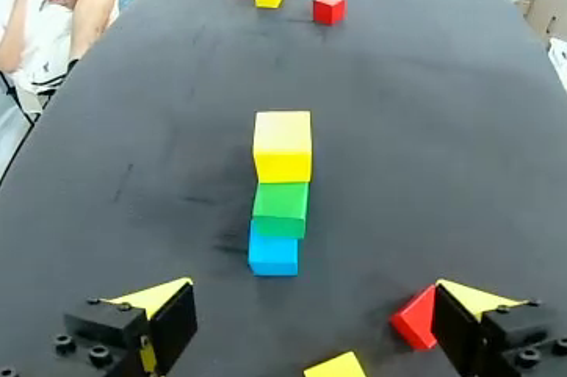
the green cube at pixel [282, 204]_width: 3.1cm
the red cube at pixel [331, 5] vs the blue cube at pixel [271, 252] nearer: the blue cube
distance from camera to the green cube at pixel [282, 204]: 18.9cm
